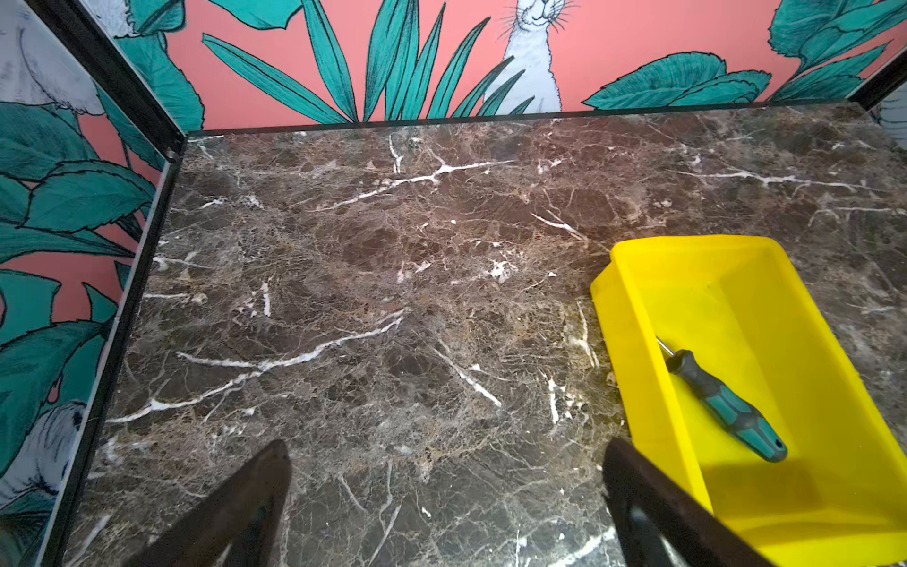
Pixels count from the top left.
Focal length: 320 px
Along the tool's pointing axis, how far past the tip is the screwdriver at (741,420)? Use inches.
Roughly 5.4 in ahead of the tips.
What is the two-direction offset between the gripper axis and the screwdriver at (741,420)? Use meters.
The gripper should go 0.270 m right and 0.150 m down.
